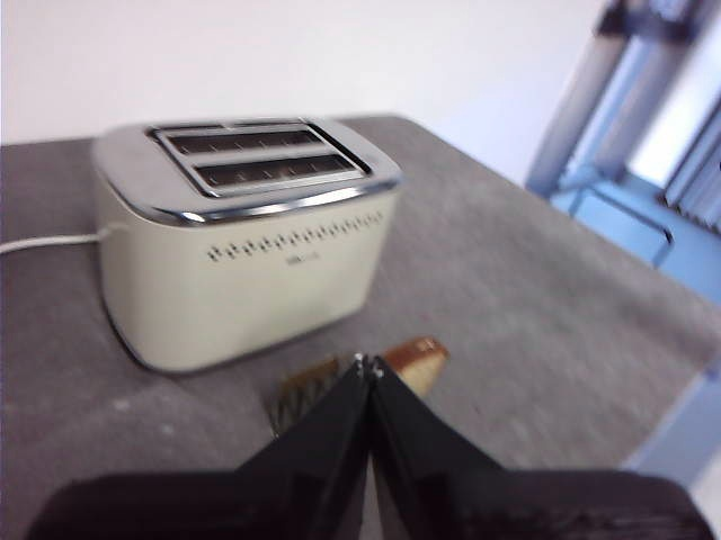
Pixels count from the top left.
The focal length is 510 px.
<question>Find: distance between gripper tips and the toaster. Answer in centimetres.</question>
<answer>26.1 centimetres</answer>
